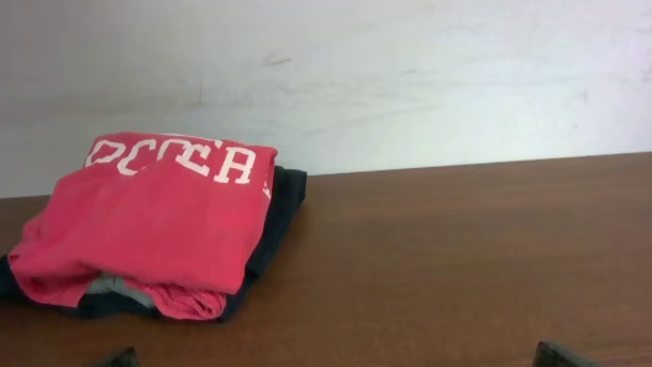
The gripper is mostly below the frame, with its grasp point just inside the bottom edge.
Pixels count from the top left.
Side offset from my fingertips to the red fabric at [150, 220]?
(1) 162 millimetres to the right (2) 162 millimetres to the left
2
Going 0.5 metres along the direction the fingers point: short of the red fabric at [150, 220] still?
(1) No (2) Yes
1
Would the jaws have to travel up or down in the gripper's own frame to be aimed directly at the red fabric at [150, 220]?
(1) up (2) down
2
